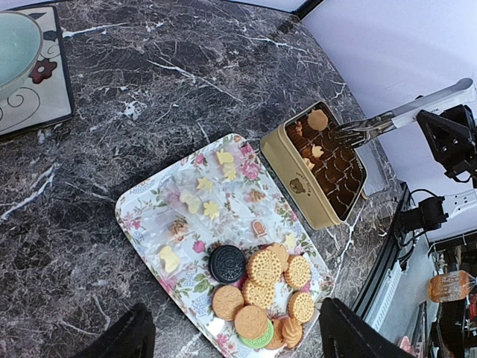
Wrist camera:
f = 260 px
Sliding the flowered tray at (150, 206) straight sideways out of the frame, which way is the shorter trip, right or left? left
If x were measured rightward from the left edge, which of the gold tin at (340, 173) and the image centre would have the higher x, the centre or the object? the object
